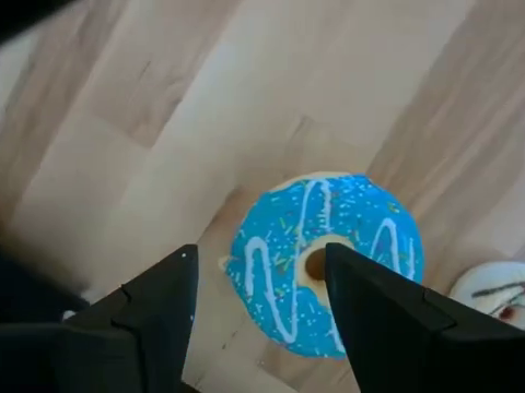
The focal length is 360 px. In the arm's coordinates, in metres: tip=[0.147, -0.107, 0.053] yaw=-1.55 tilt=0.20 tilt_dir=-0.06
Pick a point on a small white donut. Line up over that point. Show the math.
Small white donut: at (509, 297)
Where the gripper would land: (254, 230)
Error right in the image ≈ 0.115 m
Error up in the image ≈ -0.032 m
Image right, in the arm's axes = (cos(yaw), sin(yaw)) = (cos(-1.55), sin(-1.55)) = (0.021, -1.000)
Image up, in the arm's axes = (-sin(yaw), cos(yaw)) = (1.000, 0.021)
Move = error right · image right + error up · image up = 0.115 · (0.021, -1.000) + (-0.032) · (1.000, 0.021) = (-0.030, -0.116) m
Target = tip + move = (0.147, -0.107) + (-0.030, -0.116) = (0.117, -0.223) m
Length of the move = √((-0.030)² + (-0.116)²) = 0.120 m
Lined up before the move (within 0.02 m)? 0.120 ≥ 0.02, so no
